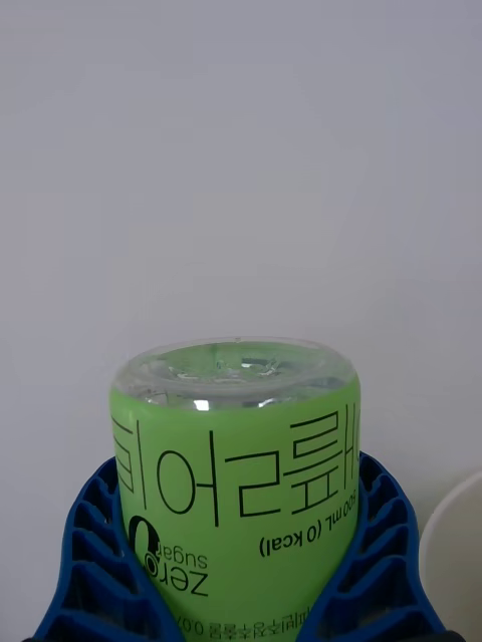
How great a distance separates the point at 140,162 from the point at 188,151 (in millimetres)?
45

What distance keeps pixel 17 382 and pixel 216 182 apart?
278 millimetres

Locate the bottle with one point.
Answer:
(235, 482)

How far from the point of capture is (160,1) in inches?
12.90

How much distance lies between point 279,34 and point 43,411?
40.2 cm

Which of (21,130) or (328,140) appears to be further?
(21,130)

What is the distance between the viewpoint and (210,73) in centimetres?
32.4

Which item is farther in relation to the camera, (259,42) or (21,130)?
(21,130)

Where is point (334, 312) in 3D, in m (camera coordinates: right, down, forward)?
(0.081, -0.008, 0.334)

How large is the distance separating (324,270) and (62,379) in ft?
0.889

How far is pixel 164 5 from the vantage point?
0.327 meters

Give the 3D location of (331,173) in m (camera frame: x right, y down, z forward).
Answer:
(0.074, -0.120, 0.317)

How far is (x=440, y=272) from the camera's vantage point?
1.026 ft

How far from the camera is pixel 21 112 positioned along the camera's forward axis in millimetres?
359

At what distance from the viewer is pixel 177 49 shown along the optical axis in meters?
0.327

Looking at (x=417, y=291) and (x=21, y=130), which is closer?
(x=417, y=291)

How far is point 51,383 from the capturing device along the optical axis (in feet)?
1.274

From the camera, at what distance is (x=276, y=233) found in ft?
1.094
